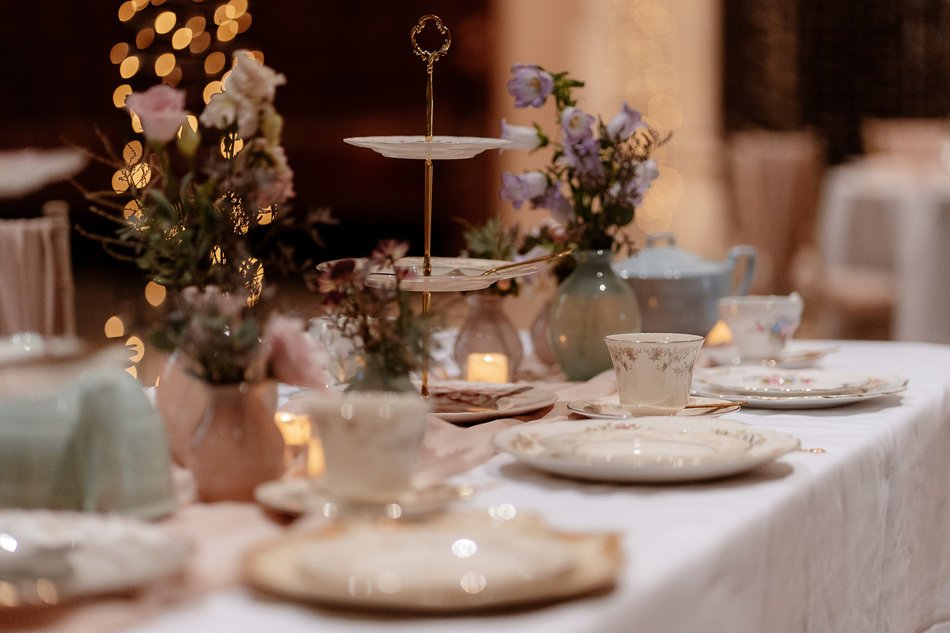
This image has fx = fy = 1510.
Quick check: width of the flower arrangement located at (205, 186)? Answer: Around 0.7 feet.
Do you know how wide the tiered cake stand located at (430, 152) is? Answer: Around 0.7 feet.
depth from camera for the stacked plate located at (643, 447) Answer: Around 3.9 feet.
